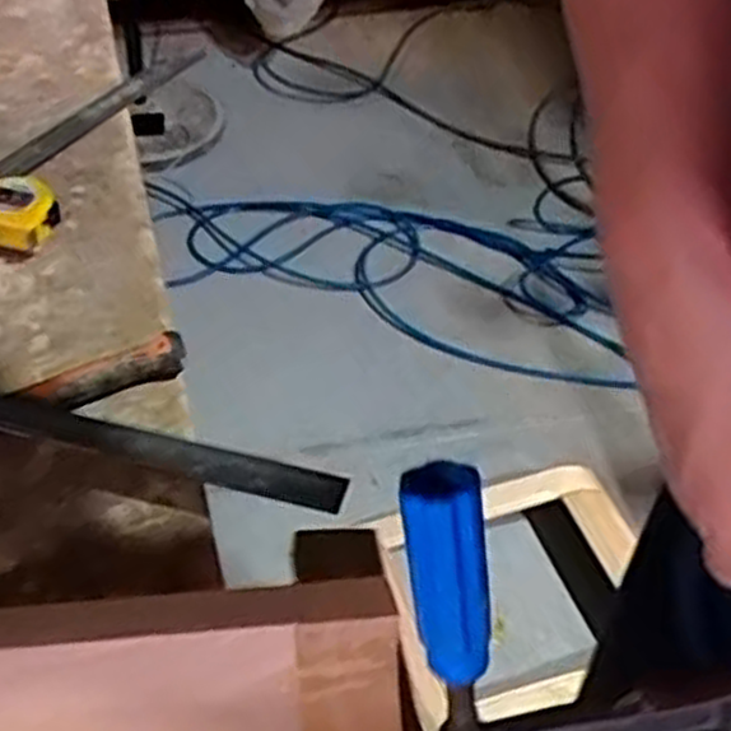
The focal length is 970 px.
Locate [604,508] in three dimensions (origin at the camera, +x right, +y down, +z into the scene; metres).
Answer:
(0.355, 0.226, 1.534)

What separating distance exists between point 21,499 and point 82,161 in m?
0.40

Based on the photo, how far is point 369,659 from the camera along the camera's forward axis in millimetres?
472

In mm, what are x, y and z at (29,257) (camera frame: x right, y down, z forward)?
(-274, -86, 765)

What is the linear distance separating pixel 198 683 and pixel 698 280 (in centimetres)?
28.3

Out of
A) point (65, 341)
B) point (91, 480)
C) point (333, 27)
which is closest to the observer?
point (91, 480)

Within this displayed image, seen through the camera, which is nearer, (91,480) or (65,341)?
(91,480)

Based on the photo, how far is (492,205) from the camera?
7.367ft

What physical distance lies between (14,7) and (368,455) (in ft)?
2.92

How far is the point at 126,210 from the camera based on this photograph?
32.77 inches

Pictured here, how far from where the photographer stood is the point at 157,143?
236.8cm

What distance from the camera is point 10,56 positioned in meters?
1.04

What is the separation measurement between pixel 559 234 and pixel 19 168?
1494 millimetres

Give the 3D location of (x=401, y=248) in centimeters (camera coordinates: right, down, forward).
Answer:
(6.3, -23.9, 212.5)

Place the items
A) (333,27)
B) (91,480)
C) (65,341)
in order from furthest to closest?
1. (333,27)
2. (65,341)
3. (91,480)

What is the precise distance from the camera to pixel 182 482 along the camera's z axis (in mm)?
604

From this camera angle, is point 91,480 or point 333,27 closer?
point 91,480

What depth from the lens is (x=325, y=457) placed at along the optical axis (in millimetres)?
1640

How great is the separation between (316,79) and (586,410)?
141.1cm

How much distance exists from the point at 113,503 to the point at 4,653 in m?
0.18

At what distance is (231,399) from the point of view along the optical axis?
5.581 feet

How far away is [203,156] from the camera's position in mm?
2399

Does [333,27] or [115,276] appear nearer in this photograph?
[115,276]
